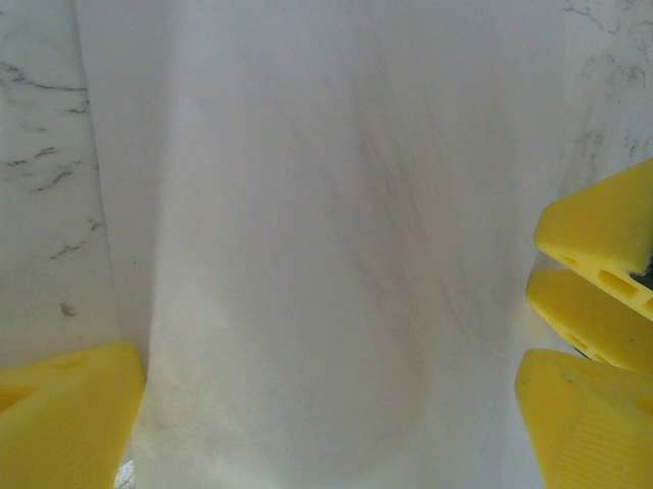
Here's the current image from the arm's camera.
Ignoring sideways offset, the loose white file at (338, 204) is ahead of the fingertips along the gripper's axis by 44 millimeters.
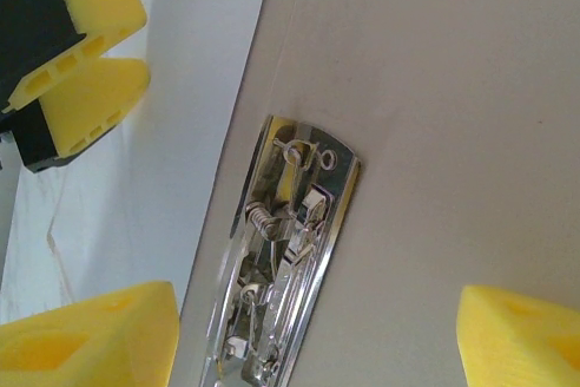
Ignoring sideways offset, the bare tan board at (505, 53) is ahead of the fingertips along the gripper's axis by 28 millimeters.
